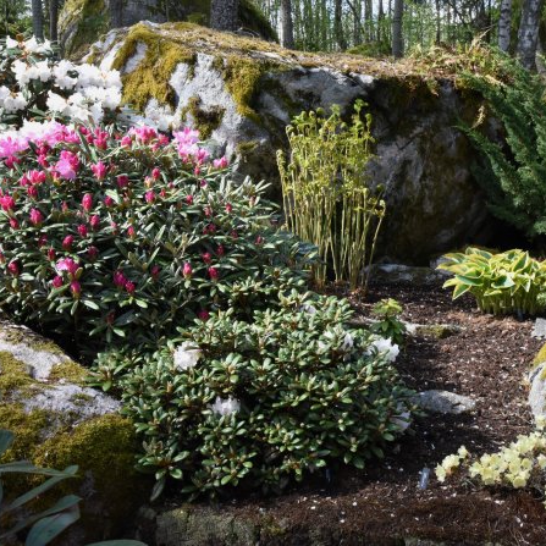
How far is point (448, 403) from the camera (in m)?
3.500
